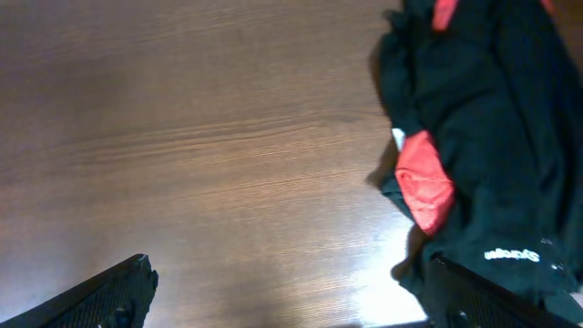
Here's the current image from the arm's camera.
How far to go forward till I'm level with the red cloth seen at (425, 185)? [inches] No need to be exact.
12 inches
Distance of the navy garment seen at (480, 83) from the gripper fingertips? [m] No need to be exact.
0.43 metres
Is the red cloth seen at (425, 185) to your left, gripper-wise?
nope
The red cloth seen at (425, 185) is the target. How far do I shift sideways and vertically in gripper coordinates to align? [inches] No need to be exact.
right: 7 inches and down: 5 inches
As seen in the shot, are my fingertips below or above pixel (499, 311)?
above
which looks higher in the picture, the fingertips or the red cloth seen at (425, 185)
the red cloth seen at (425, 185)
